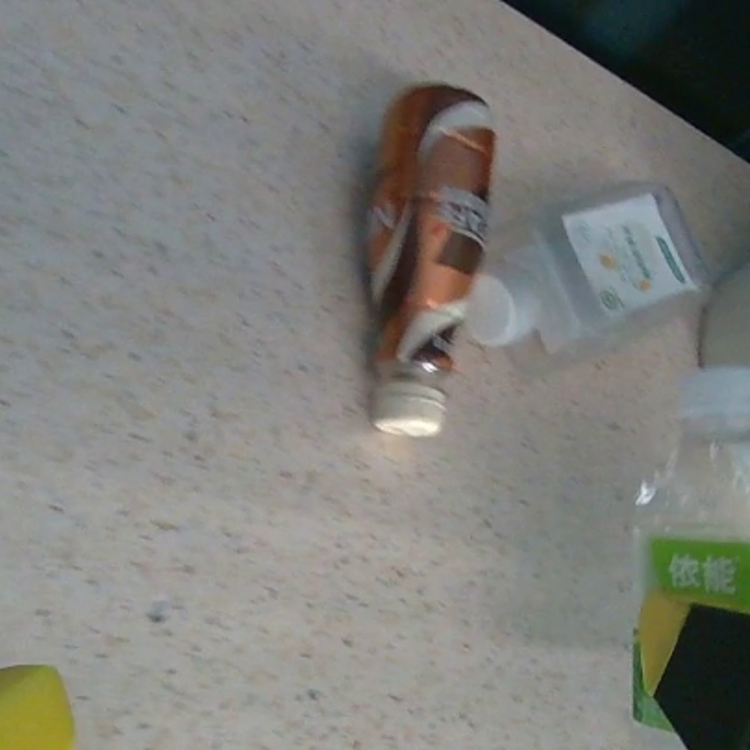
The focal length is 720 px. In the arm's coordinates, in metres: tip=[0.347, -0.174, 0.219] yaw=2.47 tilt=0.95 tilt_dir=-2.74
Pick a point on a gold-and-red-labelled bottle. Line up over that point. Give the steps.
Gold-and-red-labelled bottle: at (426, 221)
Where the gripper would land: (102, 688)
Error right in the picture ≈ 0.099 m
Error up in the picture ≈ 0.201 m
Picture right, in the arm's axes = (cos(yaw), sin(yaw)) = (cos(2.47), sin(2.47)) = (-0.783, 0.622)
Picture up, in the arm's axes = (-sin(yaw), cos(yaw)) = (-0.622, -0.783)
Move = error right × picture right + error up × picture up = 0.099 × (-0.783, 0.622) + 0.201 × (-0.622, -0.783) = (-0.203, -0.096) m
Target = tip + move = (0.347, -0.174) + (-0.203, -0.096) = (0.144, -0.270) m
Length of the move = √((-0.203)² + (-0.096)²) = 0.225 m
Lined up before the move (within 0.02 m)? 0.225 ≥ 0.02, so no
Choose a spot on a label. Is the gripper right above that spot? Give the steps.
Label: at (621, 241)
Where the gripper would land: (102, 688)
Error right in the picture ≈ 0.228 m
Error up in the picture ≈ 0.239 m
Picture right, in the arm's axes = (cos(yaw), sin(yaw)) = (cos(2.47), sin(2.47)) = (-0.783, 0.622)
Picture up, in the arm's axes = (-sin(yaw), cos(yaw)) = (-0.622, -0.783)
Move = error right × picture right + error up × picture up = 0.228 × (-0.783, 0.622) + 0.239 × (-0.622, -0.783) = (-0.327, -0.045) m
Target = tip + move = (0.347, -0.174) + (-0.327, -0.045) = (0.020, -0.219) m
Length of the move = √((-0.327)² + (-0.045)²) = 0.330 m
Lined up (within 0.02 m)? 0.330 ≥ 0.02, so no
